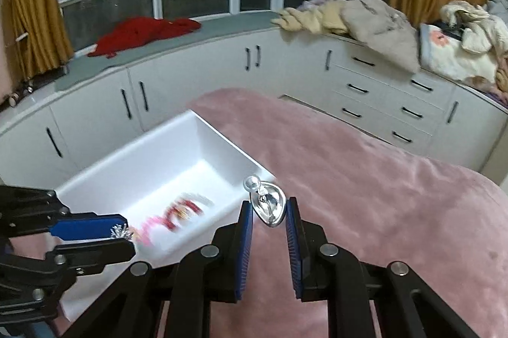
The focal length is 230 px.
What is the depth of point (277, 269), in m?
0.261
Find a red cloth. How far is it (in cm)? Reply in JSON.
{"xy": [146, 31], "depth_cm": 89.5}
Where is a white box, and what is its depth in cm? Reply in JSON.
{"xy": [210, 138], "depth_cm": 33.2}
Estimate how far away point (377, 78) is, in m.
1.150
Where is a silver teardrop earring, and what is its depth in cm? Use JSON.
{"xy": [269, 203], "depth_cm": 11.6}
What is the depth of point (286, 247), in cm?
28.3
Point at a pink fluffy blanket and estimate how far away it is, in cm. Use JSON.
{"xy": [383, 198], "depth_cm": 32.6}
